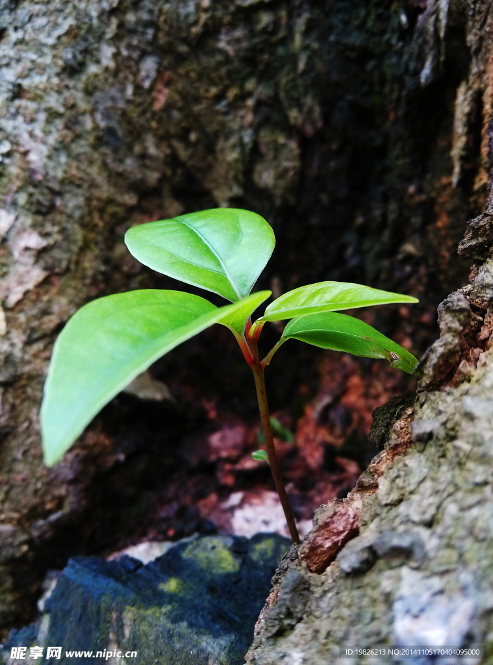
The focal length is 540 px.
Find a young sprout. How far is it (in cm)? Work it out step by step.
Location: (184, 314)
Edges: (51, 360), (416, 299)
Size in pixels = √((416 − 51)² + (360 − 299)²) = 370 px
Actual size ≈ 9.4 cm
Distance = focal length × actual size ÷ size in pixels = 540 × 9.4 ÷ 370 = 13.7 cm
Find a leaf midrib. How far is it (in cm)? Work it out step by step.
Location: (216, 255)
Edges: (182, 219), (241, 299)
Size in pixels = √((241 − 182)² + (299 − 219)²) = 99 px
Actual size ≈ 2.7 cm
Distance = focal length × actual size ÷ size in pixels = 540 × 2.7 ÷ 99 = 14.7 cm
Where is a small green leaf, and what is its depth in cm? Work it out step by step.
Location: (112, 355)
Edges: (40, 419), (188, 293)
Size in pixels = √((188 − 40)² + (419 − 293)²) = 194 px
Actual size ≈ 4.1 cm
Distance = focal length × actual size ÷ size in pixels = 540 × 4.1 ÷ 194 = 11.4 cm
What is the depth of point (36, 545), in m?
0.20
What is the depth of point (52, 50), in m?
0.20
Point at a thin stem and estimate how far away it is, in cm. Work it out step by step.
Location: (270, 441)
Edges: (250, 343), (294, 541)
Size in pixels = √((294 − 250)² + (541 − 343)²) = 203 px
Actual size ≈ 6.0 cm
Distance = focal length × actual size ÷ size in pixels = 540 × 6.0 ÷ 203 = 16.0 cm
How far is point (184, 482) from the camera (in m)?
0.23
